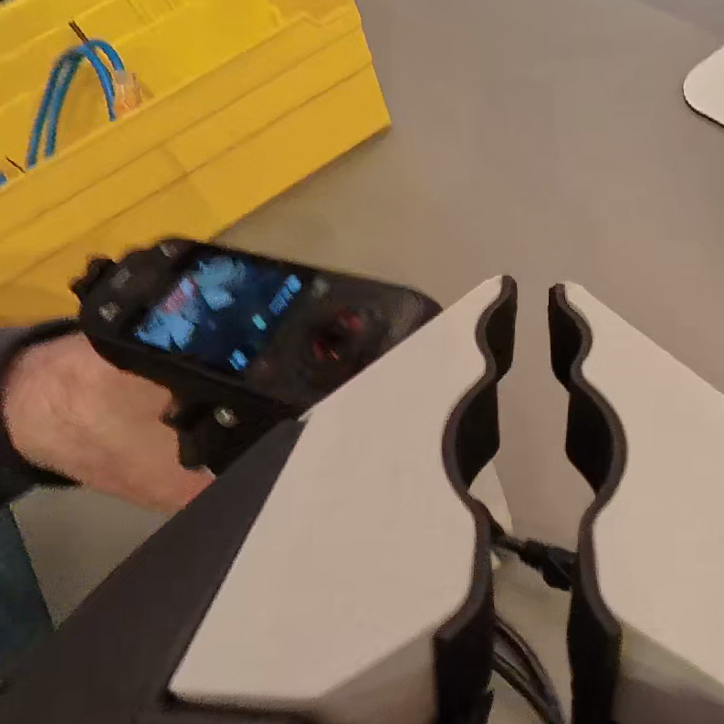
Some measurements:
Is point [263, 638] or point [587, 437] the nearer one?
point [263, 638]
How far into the scene is point [177, 701], counting from the camera (inches)? Roughly is fine.
3
I'm checking: point [647, 426] further than 5 inches from the camera?
no
